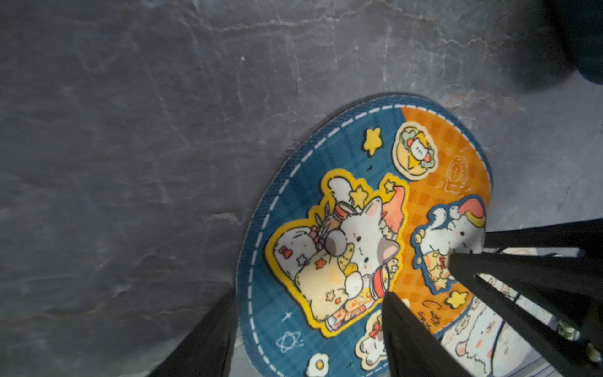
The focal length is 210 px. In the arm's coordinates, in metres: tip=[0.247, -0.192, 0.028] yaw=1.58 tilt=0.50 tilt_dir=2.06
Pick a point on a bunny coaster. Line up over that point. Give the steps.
Bunny coaster: pixel (375, 200)
Where the gripper would land: (294, 291)
Gap right in the picture ≈ 0.046 m
Gap up in the picture ≈ 0.039 m
Picture right, in the arm's axes = (cos(yaw), sin(yaw)) = (cos(1.58), sin(1.58)) = (-0.009, 1.000)
Picture up, in the arm's axes = (-sin(yaw), cos(yaw)) = (-1.000, -0.009)
Move = gap right × picture right + gap up × picture up = 0.046 × (-0.009, 1.000) + 0.039 × (-1.000, -0.009) = (-0.039, 0.046) m
Goal = tip + move = (0.247, -0.192) + (-0.039, 0.046) = (0.208, -0.146) m
Length of the move = √((-0.039)² + 0.046²) = 0.060 m
Lined up to begin with (within 0.02 m)? 0.060 ≥ 0.02, so no
